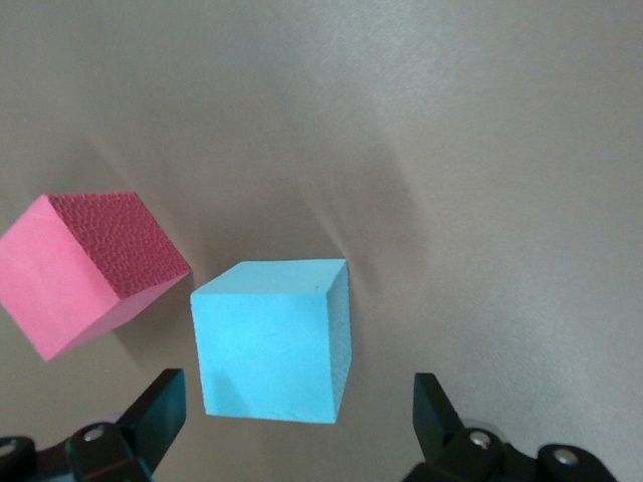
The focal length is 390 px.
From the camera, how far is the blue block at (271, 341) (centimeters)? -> Depth: 16.5 centimeters.
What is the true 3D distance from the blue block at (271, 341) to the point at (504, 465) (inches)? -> Looks like 3.8 inches.
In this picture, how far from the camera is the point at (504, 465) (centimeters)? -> Somewhere near 9.8 centimeters.
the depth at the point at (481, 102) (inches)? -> Looks like 7.3 inches.
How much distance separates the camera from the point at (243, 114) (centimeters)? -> Maybe 20.9 centimeters.
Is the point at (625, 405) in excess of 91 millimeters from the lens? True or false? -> True.
